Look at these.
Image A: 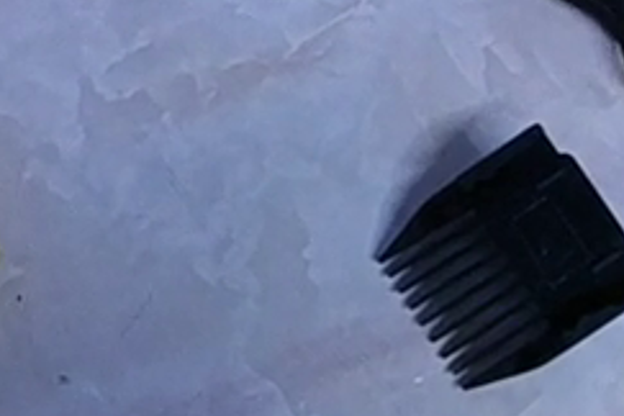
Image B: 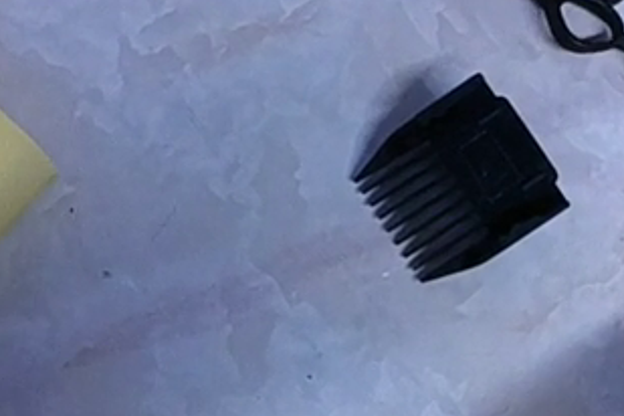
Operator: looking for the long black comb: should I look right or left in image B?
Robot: right
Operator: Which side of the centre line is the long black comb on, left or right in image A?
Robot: right
